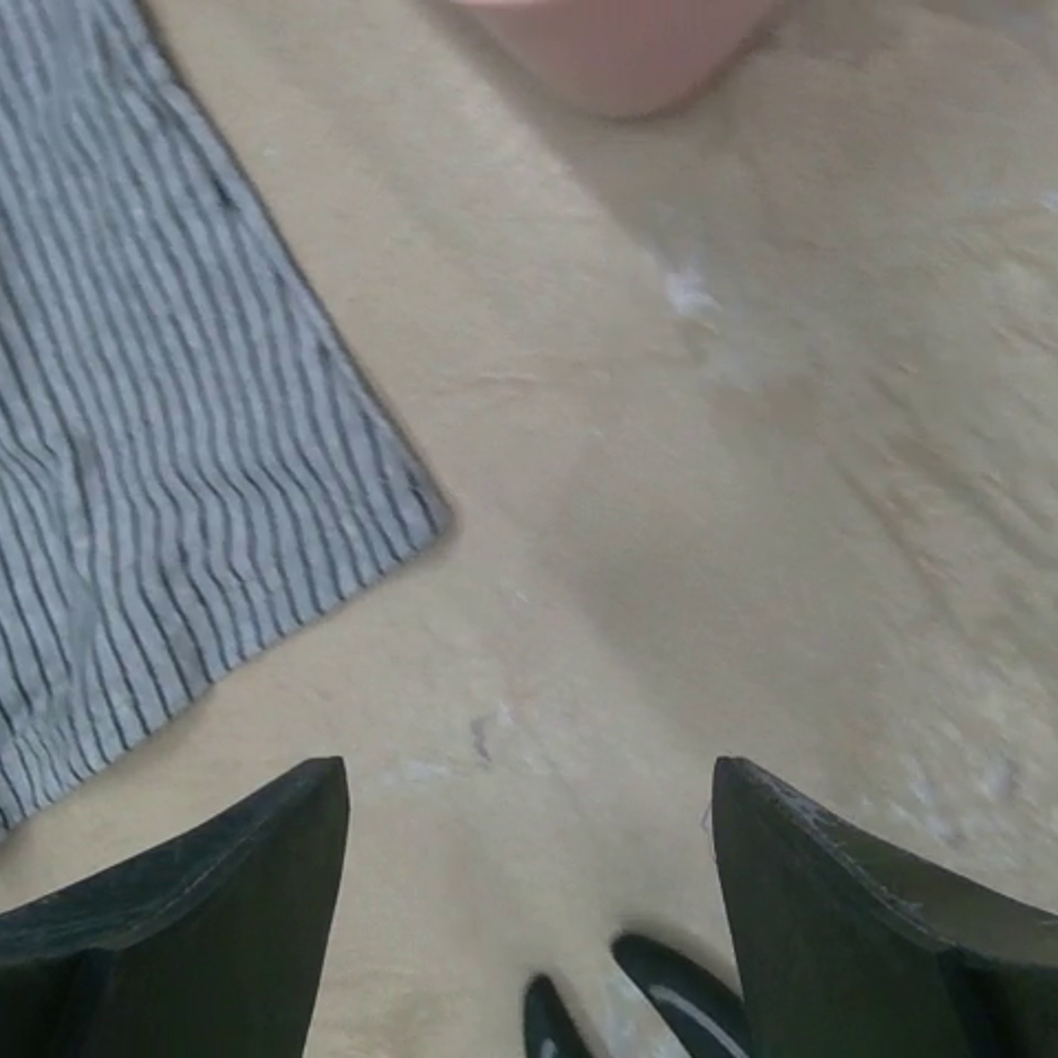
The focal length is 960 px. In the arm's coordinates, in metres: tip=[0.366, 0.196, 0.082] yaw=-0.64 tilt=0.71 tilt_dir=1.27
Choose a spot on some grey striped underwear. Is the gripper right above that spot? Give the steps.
Grey striped underwear: pixel (3, 468)
Where the gripper would land: (610, 679)
Error right in the picture ≈ -0.166 m
Error up in the picture ≈ 0.047 m
Picture right, in the arm's axes = (cos(yaw), sin(yaw)) = (cos(-0.64), sin(-0.64)) = (0.802, -0.597)
Picture up, in the arm's axes = (-sin(yaw), cos(yaw)) = (0.597, 0.802)
Move = error right × picture right + error up × picture up = -0.166 × (0.802, -0.597) + 0.047 × (0.597, 0.802) = (-0.105, 0.137) m
Goal = tip + move = (0.366, 0.196) + (-0.105, 0.137) = (0.261, 0.333) m
Distance to move = √((-0.105)² + 0.137²) = 0.173 m
Lined up (within 0.02 m)? 0.173 ≥ 0.02, so no
